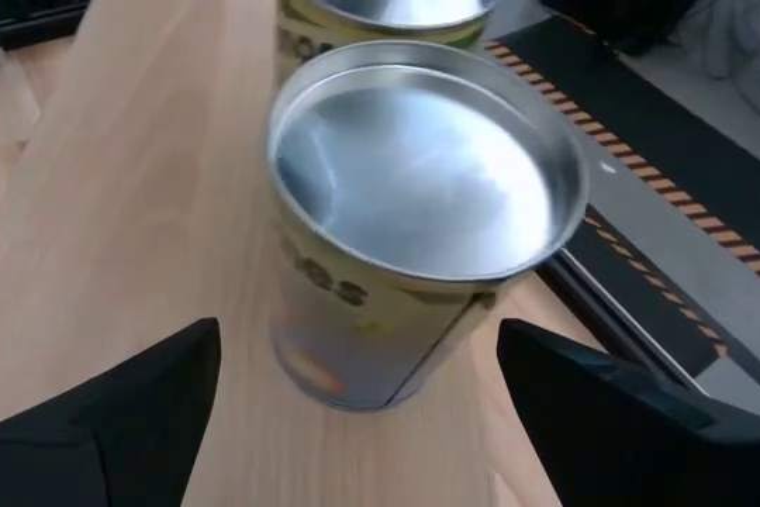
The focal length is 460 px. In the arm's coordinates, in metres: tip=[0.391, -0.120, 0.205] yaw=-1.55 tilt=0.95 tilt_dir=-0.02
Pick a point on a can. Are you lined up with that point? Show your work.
Can: pixel (428, 159)
Spot straight below the gripper: (367, 334)
Gap right in the picture ≈ 0.012 m
Gap up in the picture ≈ 0.030 m
Picture right, in the arm's axes = (cos(yaw), sin(yaw)) = (cos(-1.55), sin(-1.55)) = (0.021, -1.000)
Picture up, in the arm's axes = (-sin(yaw), cos(yaw)) = (1.000, 0.021)
Move = gap right * picture right + gap up * picture up = 0.012 * (0.021, -1.000) + 0.030 * (1.000, 0.021) = (0.030, -0.011) m
Target = tip + move = (0.391, -0.120) + (0.030, -0.011) = (0.421, -0.131) m
Distance to move = sqrt(0.030^2 + (-0.011)^2) = 0.032 m
Lined up (within 0.02 m)? 0.032 >= 0.02, so no
